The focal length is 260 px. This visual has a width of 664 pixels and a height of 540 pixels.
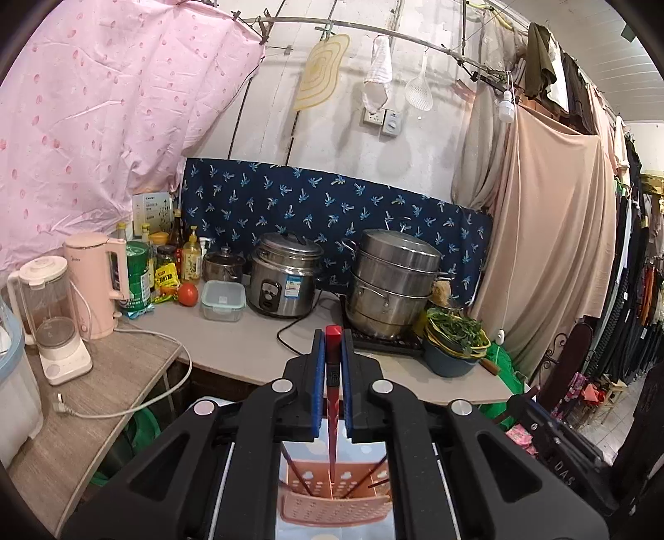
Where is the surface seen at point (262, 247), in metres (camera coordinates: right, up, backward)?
(-0.233, 0.073, -0.829)

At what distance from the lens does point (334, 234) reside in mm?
1071

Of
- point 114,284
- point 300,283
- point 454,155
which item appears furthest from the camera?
point 454,155

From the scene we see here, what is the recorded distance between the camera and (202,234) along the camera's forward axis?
1081mm

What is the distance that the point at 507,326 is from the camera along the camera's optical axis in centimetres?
107.4

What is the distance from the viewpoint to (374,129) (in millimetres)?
1052

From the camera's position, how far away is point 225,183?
1.001m

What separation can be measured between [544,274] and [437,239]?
24.26 inches

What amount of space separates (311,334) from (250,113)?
3.352ft

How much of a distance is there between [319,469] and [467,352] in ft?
1.788

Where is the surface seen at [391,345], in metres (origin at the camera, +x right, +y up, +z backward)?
(0.191, -0.248, -0.790)

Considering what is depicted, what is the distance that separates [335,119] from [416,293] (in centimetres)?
84.8

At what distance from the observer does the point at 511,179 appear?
2.873 ft

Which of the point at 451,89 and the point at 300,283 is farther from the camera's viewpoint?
the point at 451,89

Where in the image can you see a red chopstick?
[333,374]

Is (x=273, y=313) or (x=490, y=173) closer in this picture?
(x=273, y=313)

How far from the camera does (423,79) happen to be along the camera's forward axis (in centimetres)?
81.3

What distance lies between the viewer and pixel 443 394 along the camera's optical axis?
0.643m

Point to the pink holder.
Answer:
(336,504)
